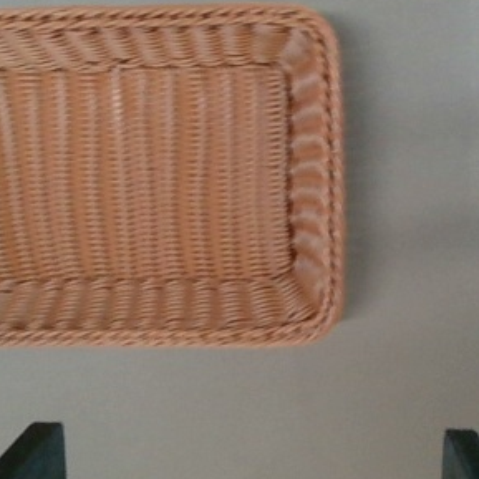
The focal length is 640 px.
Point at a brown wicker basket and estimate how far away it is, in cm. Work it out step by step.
Position in the image: (111, 176)
Endpoints: (96, 8), (100, 343)
Size in pixels = sqrt((100 - 96)^2 + (343 - 8)^2) = 335 px
True size: about 24.5 cm
Distance = focal length * true size / size in pixels = 640 * 24.5 / 335 = 46.8 cm
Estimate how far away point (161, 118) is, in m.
0.510
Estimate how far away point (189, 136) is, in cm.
51.1
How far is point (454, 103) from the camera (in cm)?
50.8
